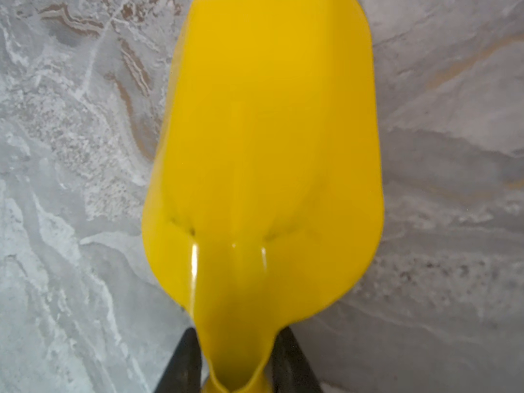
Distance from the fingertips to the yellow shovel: 0.044 metres.
